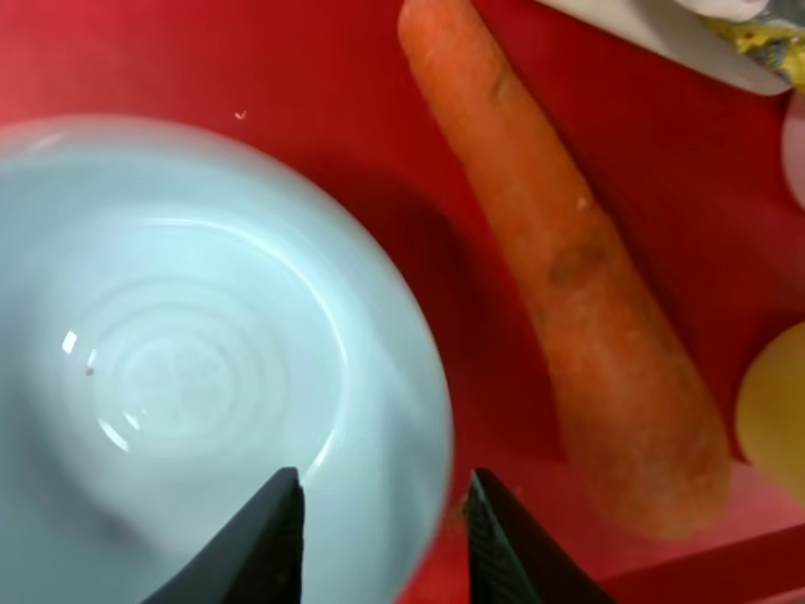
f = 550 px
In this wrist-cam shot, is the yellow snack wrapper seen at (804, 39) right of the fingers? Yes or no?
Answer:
yes
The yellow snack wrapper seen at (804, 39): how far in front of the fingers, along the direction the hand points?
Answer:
51mm
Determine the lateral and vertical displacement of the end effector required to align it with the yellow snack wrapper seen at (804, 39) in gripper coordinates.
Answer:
right by 85mm; up by 72mm
